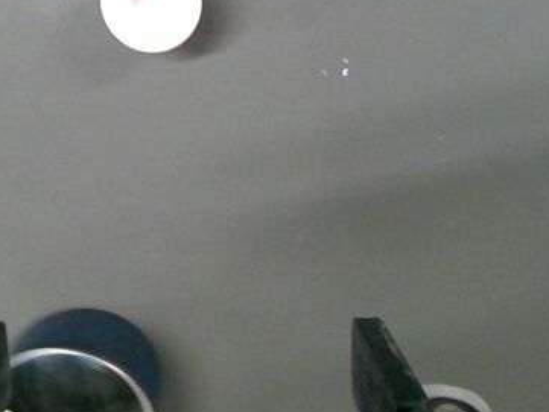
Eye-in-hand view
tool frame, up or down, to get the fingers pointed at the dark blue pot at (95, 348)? down
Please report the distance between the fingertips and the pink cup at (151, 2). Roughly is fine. 364 mm
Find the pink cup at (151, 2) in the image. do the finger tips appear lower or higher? lower
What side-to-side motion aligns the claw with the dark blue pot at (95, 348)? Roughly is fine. left: 101 mm
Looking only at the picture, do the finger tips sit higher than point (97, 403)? yes
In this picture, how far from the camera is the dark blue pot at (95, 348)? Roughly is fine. 524 mm
